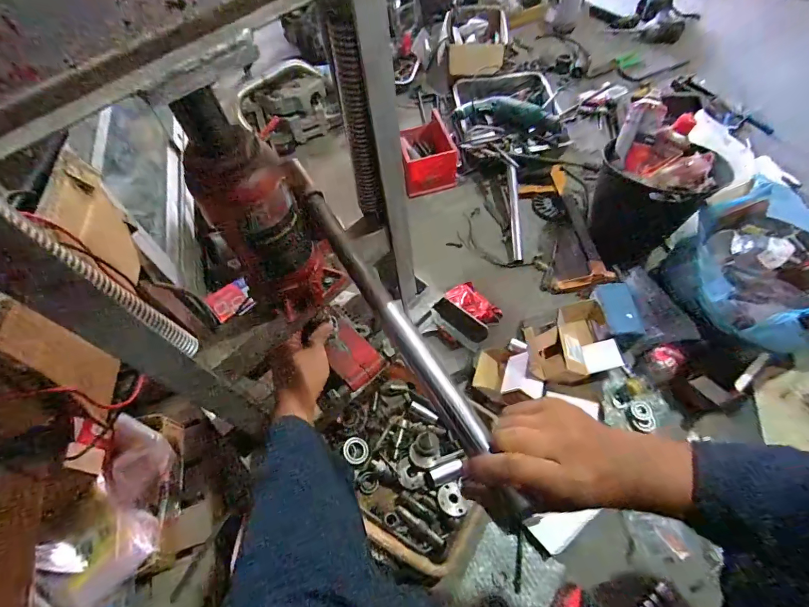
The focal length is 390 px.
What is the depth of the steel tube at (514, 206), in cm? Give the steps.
Opposite edges: (511, 163), (518, 262)
True size ≈ 24.0 cm
Size in the image = √((518 - 511)² + (262 - 163)²) = 99 px
Depth = focal length · true size / size in the image = 390 · 24.0 / 99 = 94.5 cm
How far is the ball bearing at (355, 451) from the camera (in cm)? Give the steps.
Opposite edges: (355, 436), (355, 466)
True size ≈ 5.5 cm
Size in the image = 466 - 436 = 30 px
Depth = focal length · true size / size in the image = 390 · 5.5 / 30 = 71.5 cm
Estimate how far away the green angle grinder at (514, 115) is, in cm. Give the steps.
Opposite edges: (454, 110), (561, 126)
True size ≈ 29.4 cm
Size in the image = √((561 - 454)² + (126 - 110)²) = 108 px
Depth = focal length · true size / size in the image = 390 · 29.4 / 108 = 106.2 cm
